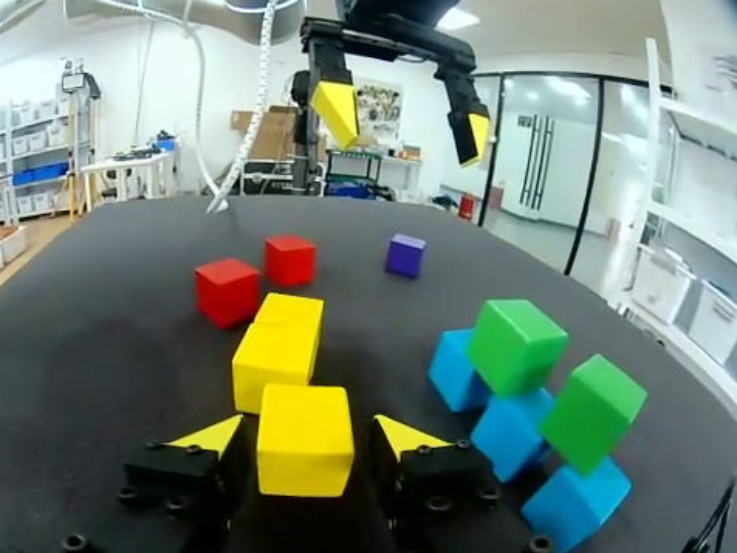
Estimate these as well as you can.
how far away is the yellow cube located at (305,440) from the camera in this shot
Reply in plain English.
From the lens, the yellow cube located at (305,440) is about 0.09 meters away.
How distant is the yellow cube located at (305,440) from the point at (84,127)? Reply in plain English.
The yellow cube located at (305,440) lies at a distance from the point at (84,127) of about 4.57 meters.
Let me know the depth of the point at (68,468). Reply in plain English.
By my estimate, the point at (68,468) is 0.07 meters from the camera.
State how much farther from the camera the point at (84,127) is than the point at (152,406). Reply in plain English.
The additional distance from the camera to the point at (84,127), beyond the point at (152,406), is 2.43 meters.
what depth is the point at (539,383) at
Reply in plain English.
The depth of the point at (539,383) is 0.12 meters.
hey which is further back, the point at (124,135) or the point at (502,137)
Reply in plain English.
Between the point at (124,135) and the point at (502,137), the object deeper in the scene is the point at (502,137).
